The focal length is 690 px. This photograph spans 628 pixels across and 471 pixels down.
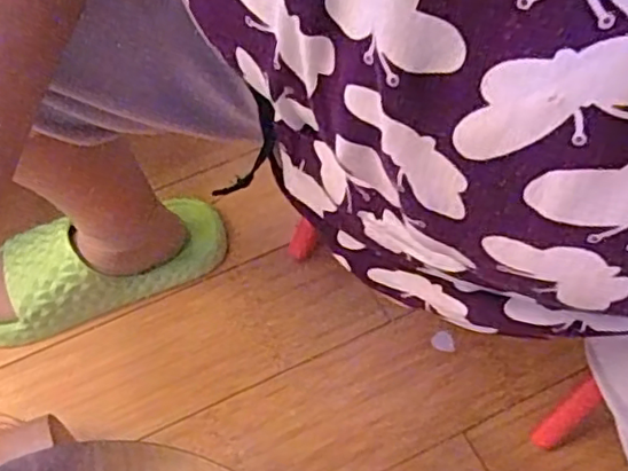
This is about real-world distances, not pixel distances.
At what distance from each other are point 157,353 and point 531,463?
369mm

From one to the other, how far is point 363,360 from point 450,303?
35.2 centimetres

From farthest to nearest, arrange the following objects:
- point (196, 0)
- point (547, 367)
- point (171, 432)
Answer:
point (547, 367)
point (171, 432)
point (196, 0)

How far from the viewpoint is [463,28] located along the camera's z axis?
0.192 m

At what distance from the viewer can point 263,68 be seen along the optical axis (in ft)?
0.820

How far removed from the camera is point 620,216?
196mm

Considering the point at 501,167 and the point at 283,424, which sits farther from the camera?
the point at 283,424

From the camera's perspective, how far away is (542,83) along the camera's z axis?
18.6 cm

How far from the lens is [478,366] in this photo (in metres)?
0.697

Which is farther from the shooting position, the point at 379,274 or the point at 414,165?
the point at 379,274

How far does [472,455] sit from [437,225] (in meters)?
0.487

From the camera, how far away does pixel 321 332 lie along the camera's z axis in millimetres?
710

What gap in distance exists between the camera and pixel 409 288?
0.368 metres

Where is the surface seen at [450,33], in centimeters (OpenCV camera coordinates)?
(3.5, -5.2, 19.3)

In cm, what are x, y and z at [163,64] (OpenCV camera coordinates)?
(-8.3, -9.3, 38.2)

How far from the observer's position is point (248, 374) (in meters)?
0.678

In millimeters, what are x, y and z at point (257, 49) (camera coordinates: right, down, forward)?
(-20, -64, 246)

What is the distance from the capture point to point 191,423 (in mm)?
641

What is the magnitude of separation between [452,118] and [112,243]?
49.4 centimetres

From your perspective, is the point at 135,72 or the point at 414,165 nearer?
the point at 414,165

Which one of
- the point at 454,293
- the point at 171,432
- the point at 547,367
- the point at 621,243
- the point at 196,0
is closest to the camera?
the point at 621,243

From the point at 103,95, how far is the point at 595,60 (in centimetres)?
25.8

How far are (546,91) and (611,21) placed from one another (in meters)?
0.021
